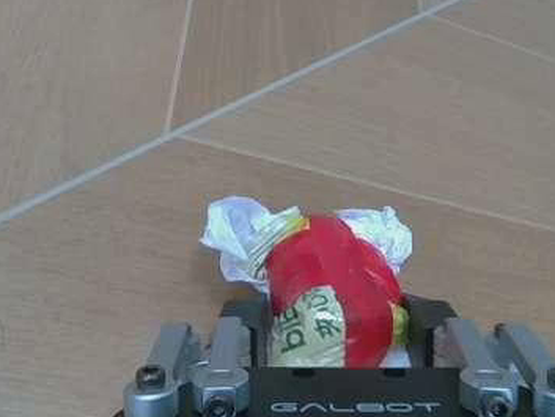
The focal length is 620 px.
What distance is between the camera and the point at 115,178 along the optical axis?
0.807ft

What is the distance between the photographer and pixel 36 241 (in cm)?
22.3

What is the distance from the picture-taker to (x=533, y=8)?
17.04 inches

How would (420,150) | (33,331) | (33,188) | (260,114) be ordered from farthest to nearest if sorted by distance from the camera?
(420,150) → (260,114) → (33,188) → (33,331)

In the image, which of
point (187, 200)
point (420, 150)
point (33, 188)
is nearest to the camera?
point (33, 188)

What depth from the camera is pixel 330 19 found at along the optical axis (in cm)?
34.4

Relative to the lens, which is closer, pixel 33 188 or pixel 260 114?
pixel 33 188

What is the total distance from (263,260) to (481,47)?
25.0 cm

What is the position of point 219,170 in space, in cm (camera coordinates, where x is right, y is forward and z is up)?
(-2.5, 26.5, 1.6)

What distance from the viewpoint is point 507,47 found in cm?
39.4

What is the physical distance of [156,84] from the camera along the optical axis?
10.85 inches

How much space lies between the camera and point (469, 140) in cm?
33.5

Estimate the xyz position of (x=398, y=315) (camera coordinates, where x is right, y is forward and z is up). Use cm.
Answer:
(3.7, 18.9, -3.3)

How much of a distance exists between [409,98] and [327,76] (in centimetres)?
5.0

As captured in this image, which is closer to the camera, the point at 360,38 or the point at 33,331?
the point at 33,331

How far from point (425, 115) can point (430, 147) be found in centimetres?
2.1

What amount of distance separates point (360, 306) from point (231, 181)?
0.100m

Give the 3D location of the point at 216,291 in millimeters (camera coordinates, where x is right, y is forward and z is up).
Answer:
(-23, 238, -32)

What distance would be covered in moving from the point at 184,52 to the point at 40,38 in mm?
64

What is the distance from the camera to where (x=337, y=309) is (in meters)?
0.183

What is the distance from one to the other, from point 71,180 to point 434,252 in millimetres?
163

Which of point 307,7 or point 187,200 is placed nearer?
point 187,200

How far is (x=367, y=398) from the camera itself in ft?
0.435
